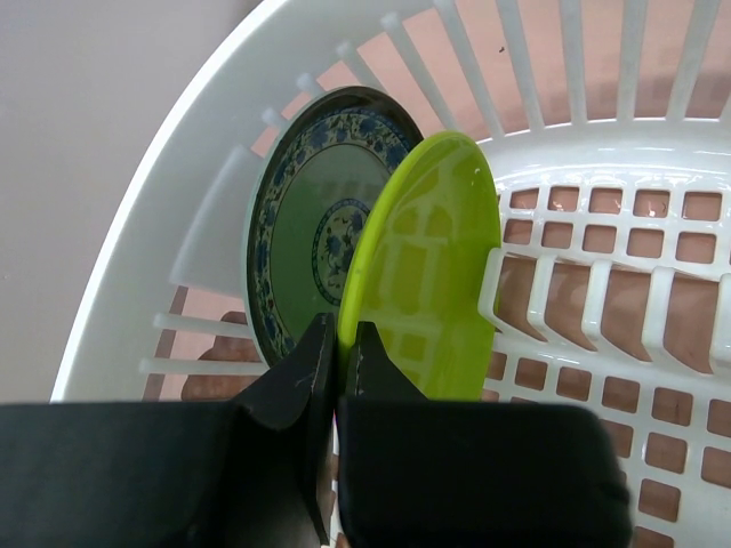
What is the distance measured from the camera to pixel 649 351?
192mm

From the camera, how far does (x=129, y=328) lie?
200 millimetres

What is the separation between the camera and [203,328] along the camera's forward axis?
9.06 inches

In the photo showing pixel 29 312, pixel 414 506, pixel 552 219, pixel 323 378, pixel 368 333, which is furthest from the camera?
pixel 29 312

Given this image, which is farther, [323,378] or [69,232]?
[69,232]

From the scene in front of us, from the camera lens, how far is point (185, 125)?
18.5 cm

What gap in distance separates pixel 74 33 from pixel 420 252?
0.305 metres

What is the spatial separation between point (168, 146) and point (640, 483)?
0.856 feet

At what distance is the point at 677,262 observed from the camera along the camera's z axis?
22.5cm

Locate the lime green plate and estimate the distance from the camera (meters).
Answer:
(428, 274), 0.195 meters

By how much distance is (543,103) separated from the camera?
0.238m

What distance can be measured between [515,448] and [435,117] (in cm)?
23.0

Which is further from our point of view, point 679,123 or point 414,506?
point 679,123

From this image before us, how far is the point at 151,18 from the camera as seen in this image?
13.99 inches

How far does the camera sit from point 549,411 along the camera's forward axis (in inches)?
1.33

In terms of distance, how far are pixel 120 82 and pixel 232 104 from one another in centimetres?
21.7

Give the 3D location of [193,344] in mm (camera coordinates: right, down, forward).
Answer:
(-88, 34, 229)

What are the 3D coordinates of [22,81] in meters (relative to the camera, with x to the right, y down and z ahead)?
(-0.224, -0.128, 0.290)
